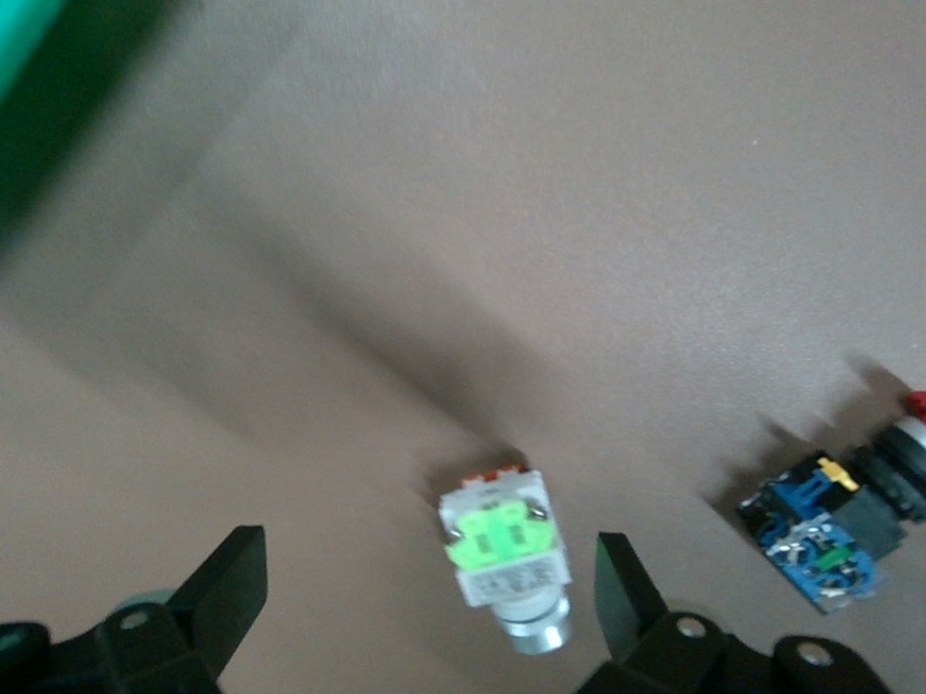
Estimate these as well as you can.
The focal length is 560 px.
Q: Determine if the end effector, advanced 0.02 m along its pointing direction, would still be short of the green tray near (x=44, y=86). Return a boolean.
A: True
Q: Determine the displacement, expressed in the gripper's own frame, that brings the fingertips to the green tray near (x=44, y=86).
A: Left: 0.128 m, then up: 0.148 m, then forward: 0.031 m.
